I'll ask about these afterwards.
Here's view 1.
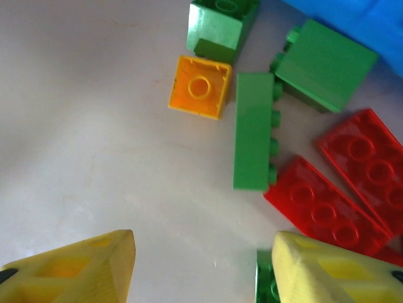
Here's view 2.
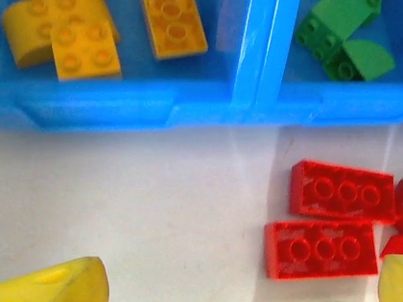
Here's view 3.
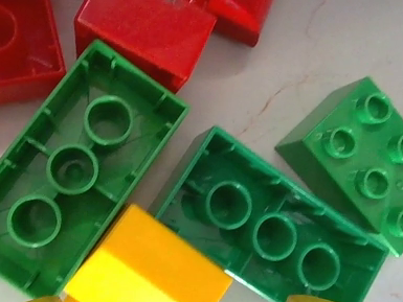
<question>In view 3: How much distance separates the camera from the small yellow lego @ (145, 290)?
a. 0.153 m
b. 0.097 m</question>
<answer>b</answer>
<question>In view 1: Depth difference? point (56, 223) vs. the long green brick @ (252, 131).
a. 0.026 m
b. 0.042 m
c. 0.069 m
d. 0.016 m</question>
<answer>c</answer>
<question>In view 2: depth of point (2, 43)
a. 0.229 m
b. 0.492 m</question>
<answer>a</answer>
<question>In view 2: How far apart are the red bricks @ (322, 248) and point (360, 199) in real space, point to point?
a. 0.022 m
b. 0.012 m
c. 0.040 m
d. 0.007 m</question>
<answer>c</answer>
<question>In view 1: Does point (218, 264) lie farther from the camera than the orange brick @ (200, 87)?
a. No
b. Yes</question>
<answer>b</answer>
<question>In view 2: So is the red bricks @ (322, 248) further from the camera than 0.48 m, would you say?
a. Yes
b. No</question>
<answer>b</answer>
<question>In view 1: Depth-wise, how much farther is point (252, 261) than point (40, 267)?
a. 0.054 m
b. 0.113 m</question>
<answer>b</answer>
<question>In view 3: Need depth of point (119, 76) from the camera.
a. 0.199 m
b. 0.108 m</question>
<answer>b</answer>
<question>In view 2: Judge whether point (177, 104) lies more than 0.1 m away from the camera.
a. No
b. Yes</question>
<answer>b</answer>
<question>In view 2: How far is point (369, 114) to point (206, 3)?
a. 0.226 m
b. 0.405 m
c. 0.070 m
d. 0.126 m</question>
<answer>d</answer>
